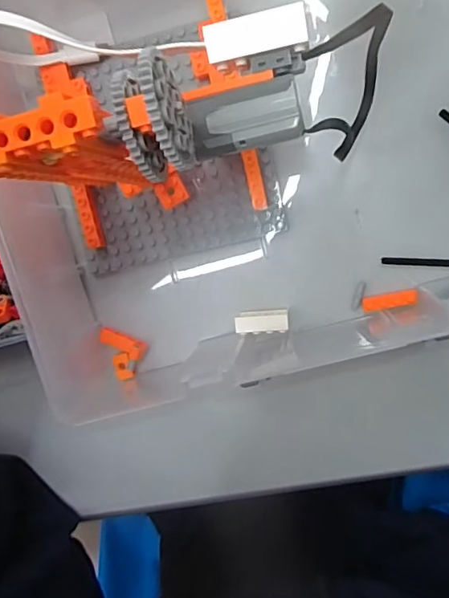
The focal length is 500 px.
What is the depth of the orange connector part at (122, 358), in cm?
31.3
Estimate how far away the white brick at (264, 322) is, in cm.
30.6
